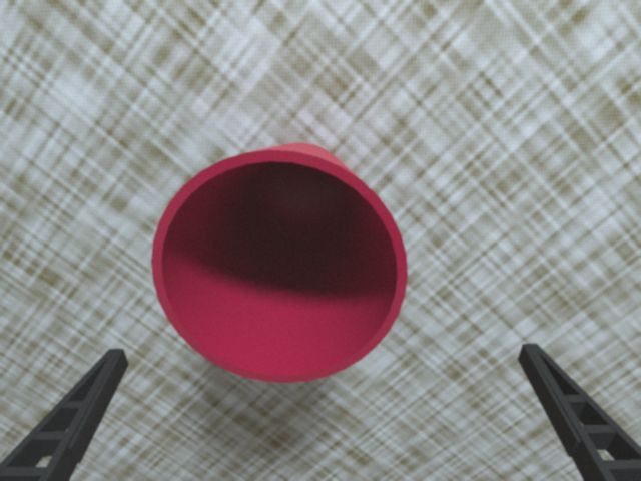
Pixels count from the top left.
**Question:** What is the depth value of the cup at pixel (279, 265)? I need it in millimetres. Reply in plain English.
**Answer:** From where the picture was taken, the cup at pixel (279, 265) is about 196 millimeters away.

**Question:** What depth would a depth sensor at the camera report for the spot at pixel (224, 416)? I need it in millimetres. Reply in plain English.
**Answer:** The camera sees the spot at pixel (224, 416) at a depth of 269 millimeters.

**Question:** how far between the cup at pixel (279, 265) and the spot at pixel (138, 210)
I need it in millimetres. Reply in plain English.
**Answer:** The segment joining the cup at pixel (279, 265) and the spot at pixel (138, 210) has a length of 85 millimeters.

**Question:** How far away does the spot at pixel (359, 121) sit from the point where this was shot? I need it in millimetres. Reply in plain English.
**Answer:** The spot at pixel (359, 121) lies at roughly 202 millimeters from the camera.

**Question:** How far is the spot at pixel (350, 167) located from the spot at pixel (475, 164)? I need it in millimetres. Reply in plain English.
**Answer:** Taking depth into account, the spot at pixel (350, 167) and the spot at pixel (475, 164) are 62 millimeters apart.

